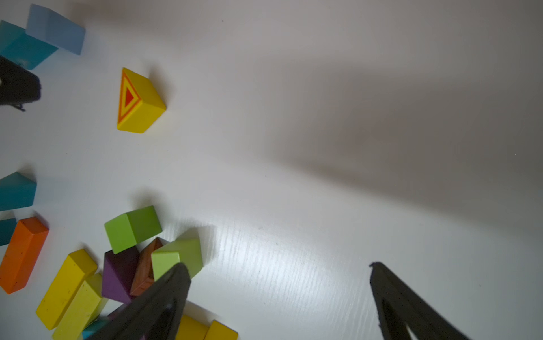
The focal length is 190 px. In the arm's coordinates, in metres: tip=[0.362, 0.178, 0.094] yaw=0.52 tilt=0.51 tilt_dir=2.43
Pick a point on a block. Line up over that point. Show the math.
Block: pixel (80, 267)
Spot straight below the gripper: (290, 227)
Offset right in the image ~ -0.234 m
Offset up in the image ~ -0.052 m
Image right, in the arm's axes = (cos(yaw), sin(yaw)) = (cos(0.52), sin(0.52)) = (0.868, 0.497)
Image up, in the arm's axes = (-sin(yaw), cos(yaw)) = (-0.497, 0.868)
Move = offset right * image right + offset up * image up = -0.234 * (0.868, 0.497) + (-0.052) * (-0.497, 0.868) = (-0.177, -0.161) m
Goal = tip + move = (0.362, 0.178) + (-0.177, -0.161) = (0.185, 0.017) m
Distance to move = sqrt((-0.177)**2 + (-0.161)**2) = 0.239 m
Lined up before moving (within 0.02 m)? 0.239 >= 0.02, so no
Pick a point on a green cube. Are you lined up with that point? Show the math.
Green cube: pixel (136, 225)
Spot straight below the gripper: (290, 227)
Offset right in the image ~ -0.146 m
Offset up in the image ~ -0.001 m
Image right, in the arm's axes = (cos(yaw), sin(yaw)) = (cos(0.52), sin(0.52)) = (0.868, 0.497)
Image up, in the arm's axes = (-sin(yaw), cos(yaw)) = (-0.497, 0.868)
Move = offset right * image right + offset up * image up = -0.146 * (0.868, 0.497) + (-0.001) * (-0.497, 0.868) = (-0.126, -0.073) m
Goal = tip + move = (0.362, 0.178) + (-0.126, -0.073) = (0.236, 0.105) m
Distance to move = sqrt((-0.126)**2 + (-0.073)**2) = 0.146 m
Lined up (within 0.02 m)? 0.146 >= 0.02, so no
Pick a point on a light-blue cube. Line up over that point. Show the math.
Light-blue cube: pixel (49, 27)
Spot straight below the gripper: (290, 227)
Offset right in the image ~ -0.241 m
Offset up in the image ~ 0.182 m
Image right, in the arm's axes = (cos(yaw), sin(yaw)) = (cos(0.52), sin(0.52)) = (0.868, 0.497)
Image up, in the arm's axes = (-sin(yaw), cos(yaw)) = (-0.497, 0.868)
Move = offset right * image right + offset up * image up = -0.241 * (0.868, 0.497) + 0.182 * (-0.497, 0.868) = (-0.300, 0.038) m
Goal = tip + move = (0.362, 0.178) + (-0.300, 0.038) = (0.062, 0.216) m
Distance to move = sqrt((-0.300)**2 + 0.038**2) = 0.302 m
Lined up before moving (within 0.02 m)? 0.302 >= 0.02, so no
